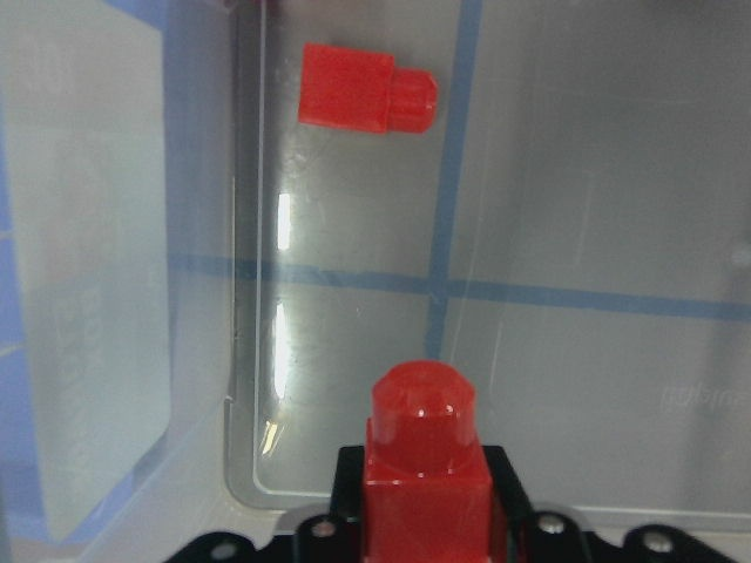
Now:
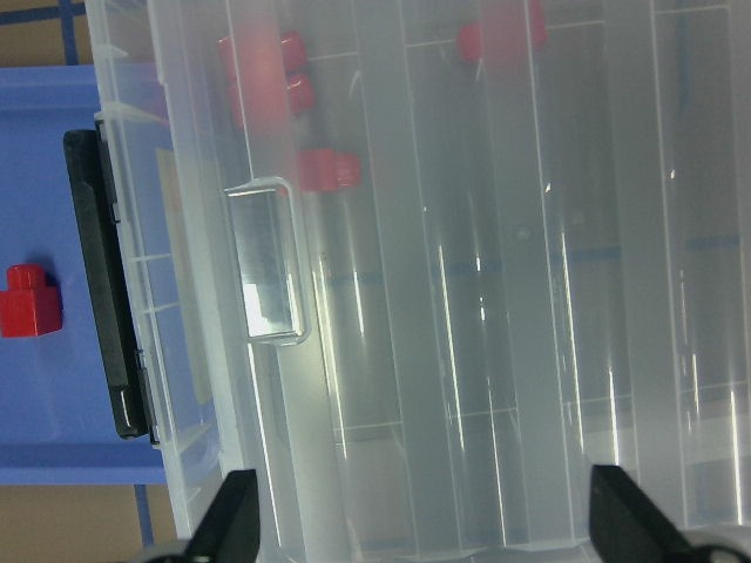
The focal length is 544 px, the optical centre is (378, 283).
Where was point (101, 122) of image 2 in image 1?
out of view
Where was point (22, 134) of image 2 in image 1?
out of view
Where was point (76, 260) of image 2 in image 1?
out of view
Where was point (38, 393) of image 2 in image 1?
out of view
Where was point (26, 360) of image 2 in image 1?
out of view
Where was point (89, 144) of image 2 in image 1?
out of view
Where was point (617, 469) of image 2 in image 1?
on the gripper
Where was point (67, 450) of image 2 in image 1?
out of view
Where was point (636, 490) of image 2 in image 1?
on the gripper
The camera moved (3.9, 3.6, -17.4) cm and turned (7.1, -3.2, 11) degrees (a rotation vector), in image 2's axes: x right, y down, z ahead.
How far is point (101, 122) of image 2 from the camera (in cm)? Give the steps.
Match in image 1: out of view, so can't triangulate
Depth ≈ 28.6 cm
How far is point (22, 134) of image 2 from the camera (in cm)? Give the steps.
Match in image 1: out of view, so can't triangulate
Depth ≈ 44.7 cm
